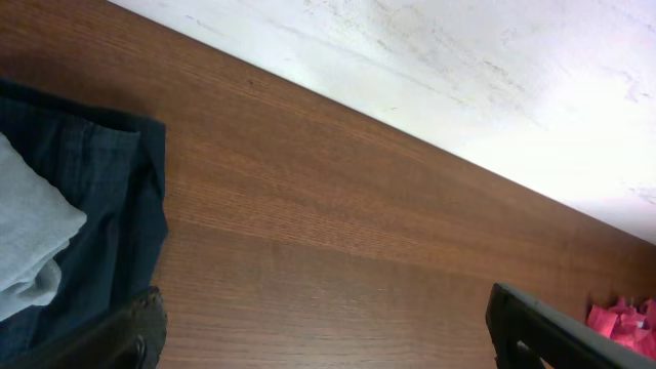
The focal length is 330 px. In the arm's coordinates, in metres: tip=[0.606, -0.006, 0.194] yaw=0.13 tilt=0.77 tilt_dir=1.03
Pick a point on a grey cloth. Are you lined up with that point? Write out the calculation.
Grey cloth: pixel (42, 220)
Going straight down, the gripper lands at: (198, 251)
Gap right in the picture ≈ -0.087 m
Gap up in the picture ≈ 0.022 m
Picture right, in the arm's axes = (cos(yaw), sin(yaw)) = (cos(0.13), sin(0.13)) = (0.992, 0.130)
Picture up, in the arm's axes = (-sin(yaw), cos(yaw)) = (-0.130, 0.992)
Move = gap right × picture right + gap up × picture up = -0.087 × (0.992, 0.130) + 0.022 × (-0.130, 0.992) = (-0.089, 0.011) m
Goal = tip + move = (0.606, -0.006) + (-0.089, 0.011) = (0.517, 0.005) m
Length of the move = √((-0.089)² + 0.011²) = 0.090 m
Lined up (within 0.02 m)? 0.090 ≥ 0.02, so no
